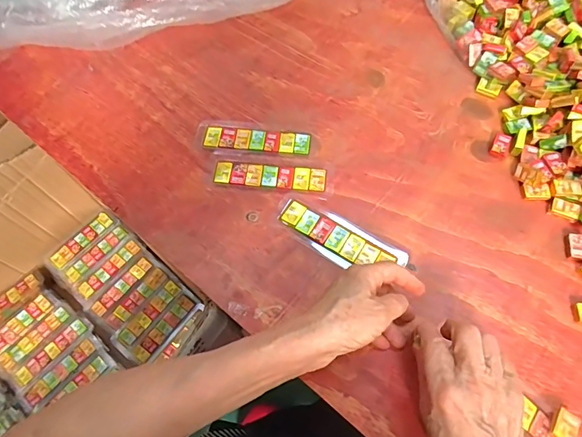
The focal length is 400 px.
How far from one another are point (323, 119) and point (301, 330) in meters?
0.28

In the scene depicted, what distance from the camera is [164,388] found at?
273 millimetres

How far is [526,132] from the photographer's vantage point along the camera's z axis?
435 mm

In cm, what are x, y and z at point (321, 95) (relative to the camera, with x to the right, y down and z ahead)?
(3.7, -15.1, 48.9)

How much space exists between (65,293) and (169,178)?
1.332 feet

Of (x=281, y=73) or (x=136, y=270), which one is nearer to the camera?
(x=281, y=73)

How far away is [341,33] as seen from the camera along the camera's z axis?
21.09 inches

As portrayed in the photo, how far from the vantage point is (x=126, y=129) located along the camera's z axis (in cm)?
47.6

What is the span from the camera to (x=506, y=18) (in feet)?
1.63

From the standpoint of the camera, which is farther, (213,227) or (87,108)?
(87,108)

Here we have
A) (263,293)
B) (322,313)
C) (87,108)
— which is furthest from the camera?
(87,108)

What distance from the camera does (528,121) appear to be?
0.45 m

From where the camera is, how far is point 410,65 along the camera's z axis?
500mm

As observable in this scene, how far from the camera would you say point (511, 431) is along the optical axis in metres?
0.28

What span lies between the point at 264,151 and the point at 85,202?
0.42 m

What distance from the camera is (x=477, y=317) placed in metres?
0.37

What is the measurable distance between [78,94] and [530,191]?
1.748ft

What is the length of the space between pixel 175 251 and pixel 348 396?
0.22 metres

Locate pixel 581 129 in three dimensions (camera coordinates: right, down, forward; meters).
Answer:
(0.292, -0.090, 0.403)

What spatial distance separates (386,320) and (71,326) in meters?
0.59

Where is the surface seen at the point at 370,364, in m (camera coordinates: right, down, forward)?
(0.072, 0.132, 0.362)

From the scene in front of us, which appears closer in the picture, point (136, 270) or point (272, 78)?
point (272, 78)

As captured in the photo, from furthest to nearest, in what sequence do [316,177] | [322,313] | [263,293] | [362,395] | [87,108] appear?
[87,108] → [316,177] → [263,293] → [362,395] → [322,313]
